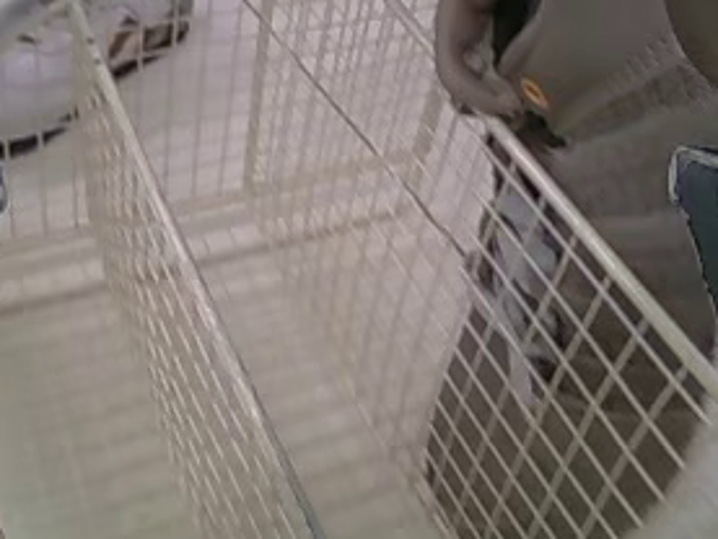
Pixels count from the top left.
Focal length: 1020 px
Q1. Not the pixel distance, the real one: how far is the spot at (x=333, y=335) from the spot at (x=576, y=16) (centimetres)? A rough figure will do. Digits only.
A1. 25

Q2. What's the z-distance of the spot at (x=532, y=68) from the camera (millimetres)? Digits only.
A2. 204

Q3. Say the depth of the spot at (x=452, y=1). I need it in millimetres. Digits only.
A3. 228

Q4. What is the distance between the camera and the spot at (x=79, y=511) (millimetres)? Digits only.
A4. 350

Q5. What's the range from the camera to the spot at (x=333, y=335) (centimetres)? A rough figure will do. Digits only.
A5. 42

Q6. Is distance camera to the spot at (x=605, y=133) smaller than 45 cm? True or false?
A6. true

